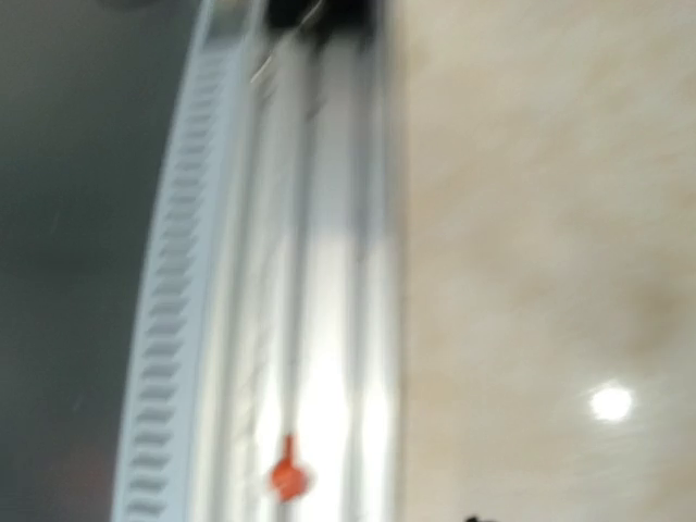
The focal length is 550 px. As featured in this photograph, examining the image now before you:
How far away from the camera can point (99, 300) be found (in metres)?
0.27

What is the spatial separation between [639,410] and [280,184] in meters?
0.20

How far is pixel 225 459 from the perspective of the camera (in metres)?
0.23

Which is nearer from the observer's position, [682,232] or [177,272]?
[682,232]

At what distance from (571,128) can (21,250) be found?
0.31m

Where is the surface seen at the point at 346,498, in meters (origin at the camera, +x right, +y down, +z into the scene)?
(0.002, 0.097, 0.216)

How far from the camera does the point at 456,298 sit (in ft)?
0.78

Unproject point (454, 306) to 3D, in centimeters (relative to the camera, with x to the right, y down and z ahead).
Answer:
(4.8, 1.9, 23.6)

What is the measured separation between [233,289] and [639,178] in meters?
0.20

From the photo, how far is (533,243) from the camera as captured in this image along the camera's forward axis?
23.9 cm

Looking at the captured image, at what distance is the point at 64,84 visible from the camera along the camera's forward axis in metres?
0.34

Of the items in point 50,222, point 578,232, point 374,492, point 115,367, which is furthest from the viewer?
point 50,222

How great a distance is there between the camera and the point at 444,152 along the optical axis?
0.27 meters

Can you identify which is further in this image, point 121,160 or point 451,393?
point 121,160

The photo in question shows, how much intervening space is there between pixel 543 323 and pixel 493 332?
2.2 cm

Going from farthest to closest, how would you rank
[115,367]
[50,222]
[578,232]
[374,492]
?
[50,222]
[115,367]
[578,232]
[374,492]

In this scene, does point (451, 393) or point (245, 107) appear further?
point (245, 107)

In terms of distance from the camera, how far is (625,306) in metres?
0.22

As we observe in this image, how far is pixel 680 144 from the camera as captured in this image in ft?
0.79

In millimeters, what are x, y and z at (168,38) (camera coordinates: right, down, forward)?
(-114, -145, 338)

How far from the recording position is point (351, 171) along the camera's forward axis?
0.895 feet

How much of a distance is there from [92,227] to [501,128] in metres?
0.22

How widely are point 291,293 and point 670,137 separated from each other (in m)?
0.20
